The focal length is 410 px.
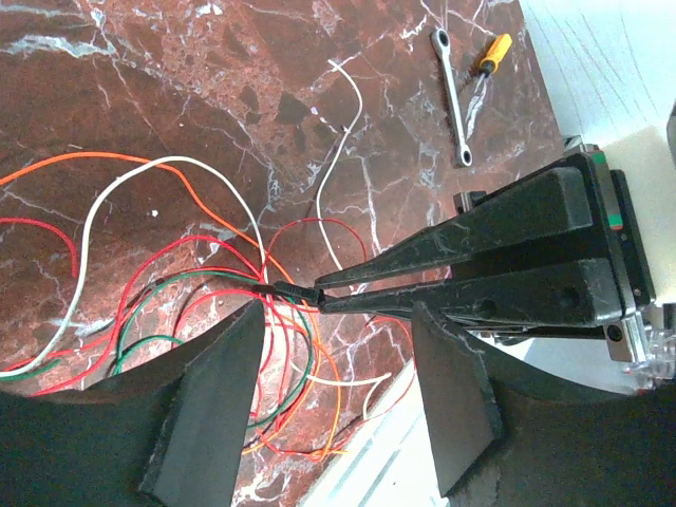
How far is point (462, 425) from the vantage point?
0.086m

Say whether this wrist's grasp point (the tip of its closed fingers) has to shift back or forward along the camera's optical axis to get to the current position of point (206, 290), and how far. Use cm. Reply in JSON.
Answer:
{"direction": "forward", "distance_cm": 9.0}

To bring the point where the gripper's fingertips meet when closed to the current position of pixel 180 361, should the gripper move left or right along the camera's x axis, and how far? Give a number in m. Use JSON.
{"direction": "left", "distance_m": 0.028}

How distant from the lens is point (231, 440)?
0.104 m

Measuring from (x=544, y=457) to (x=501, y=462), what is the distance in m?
0.012

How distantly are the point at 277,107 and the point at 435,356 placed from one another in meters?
0.224

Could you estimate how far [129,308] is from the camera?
0.695ft

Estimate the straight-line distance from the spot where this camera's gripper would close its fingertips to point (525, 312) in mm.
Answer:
75

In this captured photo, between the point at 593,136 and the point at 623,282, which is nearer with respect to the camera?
the point at 623,282

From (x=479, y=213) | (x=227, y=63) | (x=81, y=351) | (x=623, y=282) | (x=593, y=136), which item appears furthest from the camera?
(x=593, y=136)

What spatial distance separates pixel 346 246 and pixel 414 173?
0.108 metres

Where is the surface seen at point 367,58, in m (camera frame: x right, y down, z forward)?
(0.023, -0.163, 0.342)

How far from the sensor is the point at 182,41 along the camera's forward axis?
24.0 centimetres

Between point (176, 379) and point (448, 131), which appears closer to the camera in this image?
point (176, 379)

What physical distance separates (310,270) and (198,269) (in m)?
0.080

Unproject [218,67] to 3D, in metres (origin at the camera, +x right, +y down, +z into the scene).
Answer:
(-0.075, -0.116, 0.254)

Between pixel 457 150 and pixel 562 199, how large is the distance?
0.961 ft

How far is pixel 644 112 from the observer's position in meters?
0.579

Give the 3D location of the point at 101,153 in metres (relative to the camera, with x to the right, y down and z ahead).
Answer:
(-0.121, -0.051, 0.208)

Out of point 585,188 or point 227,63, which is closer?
point 585,188

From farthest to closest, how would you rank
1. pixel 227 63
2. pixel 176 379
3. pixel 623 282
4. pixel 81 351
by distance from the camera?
pixel 227 63
pixel 81 351
pixel 623 282
pixel 176 379

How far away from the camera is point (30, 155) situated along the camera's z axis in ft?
0.621

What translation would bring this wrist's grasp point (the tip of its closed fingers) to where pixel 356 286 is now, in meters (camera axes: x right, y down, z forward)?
(0.019, 0.006, 0.166)

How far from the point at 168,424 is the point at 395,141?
1.073 ft

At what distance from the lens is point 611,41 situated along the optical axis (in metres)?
0.555

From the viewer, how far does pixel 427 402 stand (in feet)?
0.393

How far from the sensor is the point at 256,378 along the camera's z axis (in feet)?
0.435
